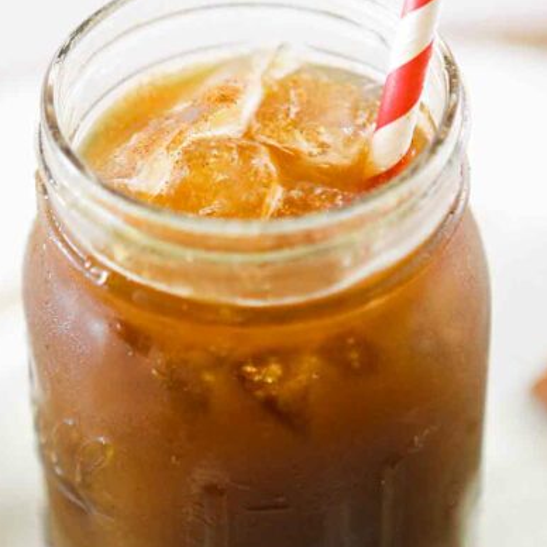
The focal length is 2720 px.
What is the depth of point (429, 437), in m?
0.482
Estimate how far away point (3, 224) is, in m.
0.614
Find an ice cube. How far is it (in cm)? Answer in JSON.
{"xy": [220, 179], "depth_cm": 47.1}
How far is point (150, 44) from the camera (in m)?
0.502
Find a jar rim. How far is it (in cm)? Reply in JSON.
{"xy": [243, 230], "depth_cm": 44.2}
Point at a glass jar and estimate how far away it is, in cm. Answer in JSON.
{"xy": [255, 388], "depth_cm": 46.0}
